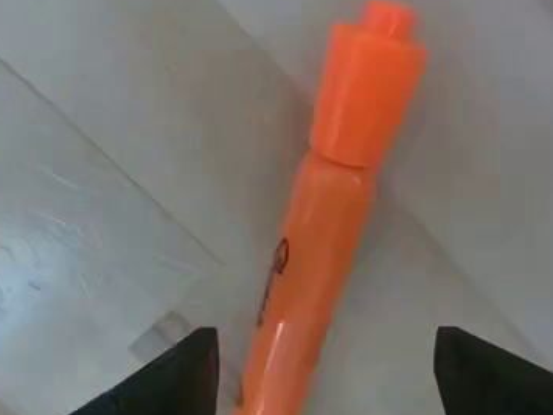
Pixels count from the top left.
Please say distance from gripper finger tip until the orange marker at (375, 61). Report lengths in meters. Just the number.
0.057
